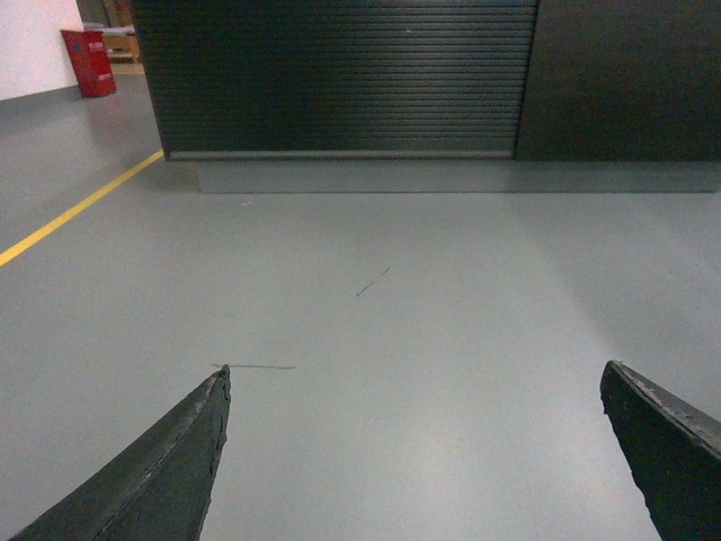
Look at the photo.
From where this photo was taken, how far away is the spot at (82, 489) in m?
0.07
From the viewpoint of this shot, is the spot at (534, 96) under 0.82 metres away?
no
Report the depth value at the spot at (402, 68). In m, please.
1.59
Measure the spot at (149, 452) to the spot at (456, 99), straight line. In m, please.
1.74
